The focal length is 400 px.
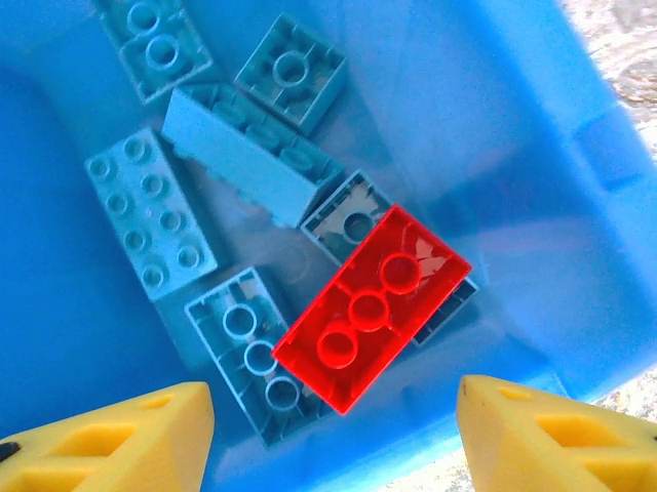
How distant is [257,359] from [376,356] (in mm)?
49

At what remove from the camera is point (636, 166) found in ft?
0.20

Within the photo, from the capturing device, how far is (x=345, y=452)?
0.13 m

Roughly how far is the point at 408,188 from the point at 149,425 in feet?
0.43

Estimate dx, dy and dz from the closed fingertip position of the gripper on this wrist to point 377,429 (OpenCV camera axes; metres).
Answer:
(0.014, 0.025, 0.037)

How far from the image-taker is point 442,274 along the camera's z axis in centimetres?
13.1

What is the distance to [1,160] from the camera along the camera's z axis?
0.444 feet

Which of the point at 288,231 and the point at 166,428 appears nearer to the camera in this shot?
the point at 166,428

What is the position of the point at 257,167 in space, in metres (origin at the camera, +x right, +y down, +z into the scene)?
(-0.026, -0.028, 0.144)

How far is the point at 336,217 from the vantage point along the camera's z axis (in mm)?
153

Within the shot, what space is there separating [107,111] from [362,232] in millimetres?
129

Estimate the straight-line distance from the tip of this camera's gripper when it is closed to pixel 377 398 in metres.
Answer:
0.06

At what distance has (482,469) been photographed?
0.265 feet

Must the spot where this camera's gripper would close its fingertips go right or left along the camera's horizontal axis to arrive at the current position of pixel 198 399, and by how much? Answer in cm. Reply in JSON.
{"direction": "left", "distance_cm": 2.9}

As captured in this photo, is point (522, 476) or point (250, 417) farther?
point (250, 417)

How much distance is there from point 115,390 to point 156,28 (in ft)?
0.45

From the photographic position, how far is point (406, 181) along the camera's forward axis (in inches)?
6.64

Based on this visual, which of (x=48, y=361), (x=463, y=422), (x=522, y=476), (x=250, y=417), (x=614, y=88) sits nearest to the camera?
(x=522, y=476)

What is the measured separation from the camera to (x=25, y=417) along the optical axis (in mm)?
100

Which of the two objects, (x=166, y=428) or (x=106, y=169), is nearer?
(x=166, y=428)

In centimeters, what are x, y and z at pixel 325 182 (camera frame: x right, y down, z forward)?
(-0.1, -2.3, 14.5)

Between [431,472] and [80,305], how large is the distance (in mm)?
156

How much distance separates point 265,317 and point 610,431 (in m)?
0.12

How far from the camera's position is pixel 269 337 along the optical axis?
15.4cm

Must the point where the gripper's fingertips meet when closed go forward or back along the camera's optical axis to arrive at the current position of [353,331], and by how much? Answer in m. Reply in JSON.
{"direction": "forward", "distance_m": 0.039}

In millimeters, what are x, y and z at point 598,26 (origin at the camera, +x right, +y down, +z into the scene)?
(116, -95, 171)

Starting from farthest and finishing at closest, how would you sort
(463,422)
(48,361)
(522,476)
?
(48,361) > (463,422) > (522,476)
